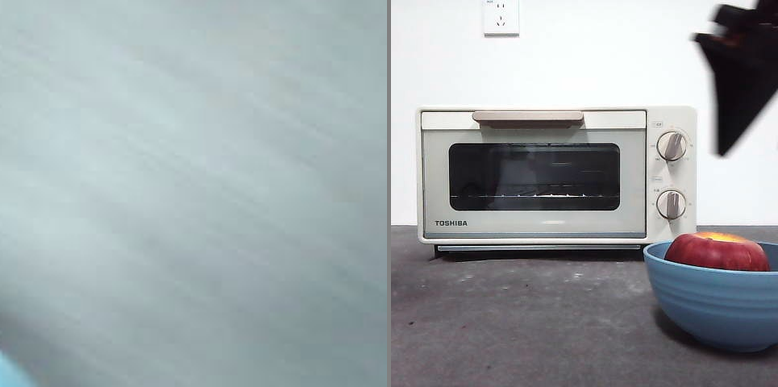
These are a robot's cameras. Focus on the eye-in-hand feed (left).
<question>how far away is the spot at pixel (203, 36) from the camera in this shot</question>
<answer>I'd estimate 30 centimeters.</answer>
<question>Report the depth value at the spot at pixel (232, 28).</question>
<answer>30 centimeters.</answer>
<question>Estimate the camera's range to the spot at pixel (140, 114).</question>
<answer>28 centimeters.</answer>
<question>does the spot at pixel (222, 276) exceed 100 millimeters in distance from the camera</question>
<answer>Yes.</answer>
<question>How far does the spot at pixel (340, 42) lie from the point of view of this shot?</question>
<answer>I'd say 31 centimeters.</answer>
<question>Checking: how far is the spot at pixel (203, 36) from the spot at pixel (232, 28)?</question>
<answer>It comes to 1 centimeter.</answer>
